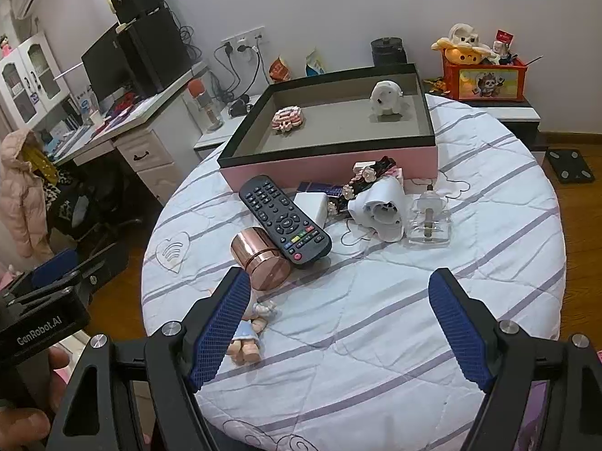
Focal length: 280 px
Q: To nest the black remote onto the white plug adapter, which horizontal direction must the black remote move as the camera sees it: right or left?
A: Right.
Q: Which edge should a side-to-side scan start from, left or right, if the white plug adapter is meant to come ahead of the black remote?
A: Right.
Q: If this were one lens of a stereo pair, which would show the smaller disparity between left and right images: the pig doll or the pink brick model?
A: The pink brick model.
